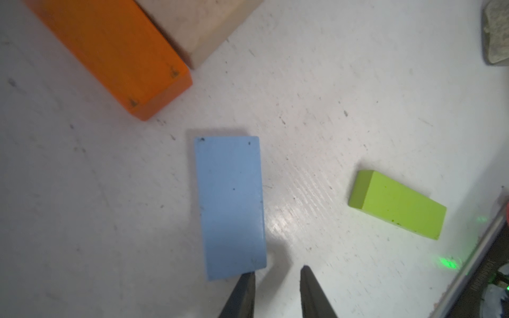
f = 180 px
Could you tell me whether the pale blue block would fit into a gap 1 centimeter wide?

nope

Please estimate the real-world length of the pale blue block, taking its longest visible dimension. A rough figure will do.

~6 centimeters

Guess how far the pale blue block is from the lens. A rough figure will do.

~8 centimeters

